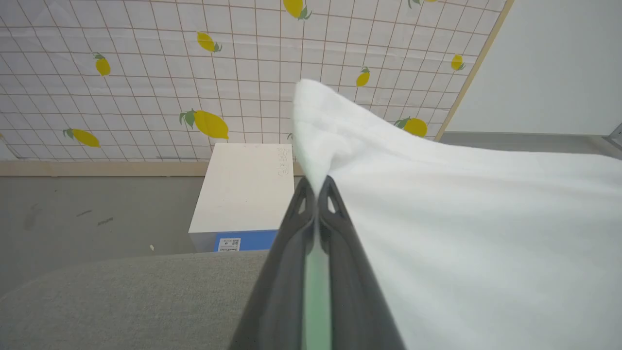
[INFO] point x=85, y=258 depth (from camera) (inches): 22.5
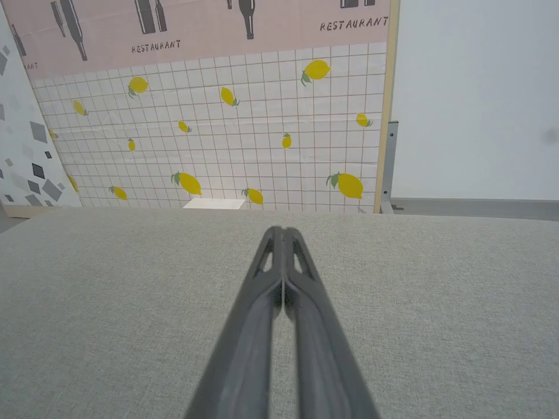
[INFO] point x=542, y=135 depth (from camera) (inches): 36.0
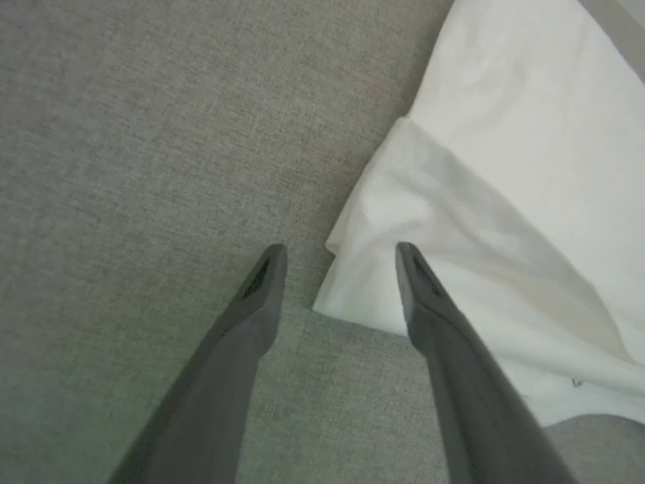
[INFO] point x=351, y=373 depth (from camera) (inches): 5.2
